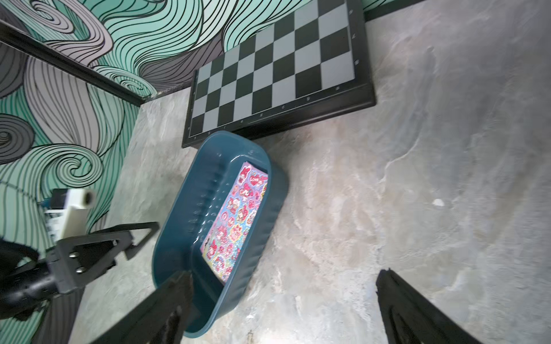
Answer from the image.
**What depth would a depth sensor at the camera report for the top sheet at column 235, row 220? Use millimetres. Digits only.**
320

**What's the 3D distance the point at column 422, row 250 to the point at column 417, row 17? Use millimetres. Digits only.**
267

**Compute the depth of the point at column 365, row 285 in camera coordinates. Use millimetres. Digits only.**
215

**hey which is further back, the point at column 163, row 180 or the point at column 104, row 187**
point at column 104, row 187

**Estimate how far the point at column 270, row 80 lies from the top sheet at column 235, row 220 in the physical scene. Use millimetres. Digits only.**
215

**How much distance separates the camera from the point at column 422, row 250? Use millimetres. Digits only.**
196

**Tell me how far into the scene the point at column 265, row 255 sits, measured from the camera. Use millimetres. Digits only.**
282

